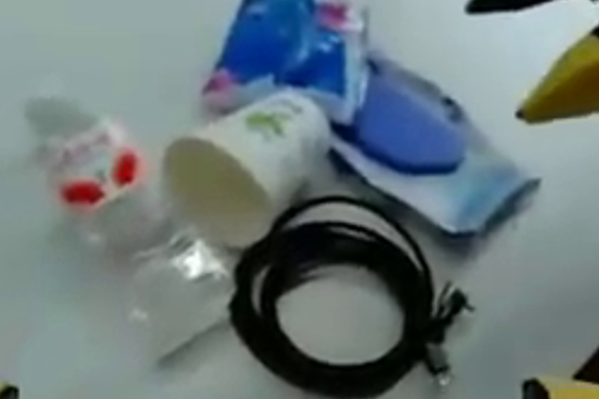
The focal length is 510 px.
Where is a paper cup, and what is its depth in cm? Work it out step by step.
Position in the image: (235, 170)
Opposite edges: (229, 117), (275, 215)
Apparent size = √((275 − 229)² + (215 − 117)²) = 108 px
True size ≈ 5.6 cm
Distance = focal length × true size / apparent size = 510 × 5.6 / 108 = 26.4 cm
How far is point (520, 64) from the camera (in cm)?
45.9
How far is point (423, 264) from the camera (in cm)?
28.1
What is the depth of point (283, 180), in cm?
26.5
